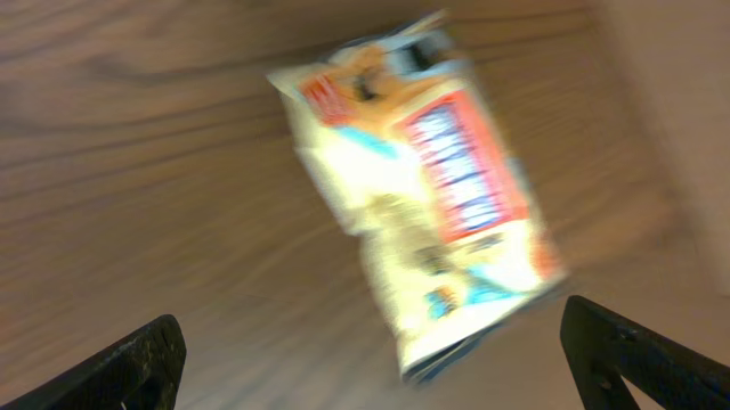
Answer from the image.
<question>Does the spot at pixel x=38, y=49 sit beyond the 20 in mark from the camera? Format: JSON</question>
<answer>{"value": false}</answer>
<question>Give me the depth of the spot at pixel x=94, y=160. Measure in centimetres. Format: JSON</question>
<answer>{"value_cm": 24}</answer>
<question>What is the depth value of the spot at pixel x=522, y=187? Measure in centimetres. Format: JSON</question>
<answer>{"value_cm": 29}</answer>
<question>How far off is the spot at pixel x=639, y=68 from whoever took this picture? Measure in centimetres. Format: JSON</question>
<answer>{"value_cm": 32}</answer>
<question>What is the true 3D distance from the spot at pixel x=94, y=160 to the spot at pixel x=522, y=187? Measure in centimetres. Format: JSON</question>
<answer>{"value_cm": 30}</answer>
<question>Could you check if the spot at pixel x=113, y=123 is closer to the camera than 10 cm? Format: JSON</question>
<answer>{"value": false}</answer>
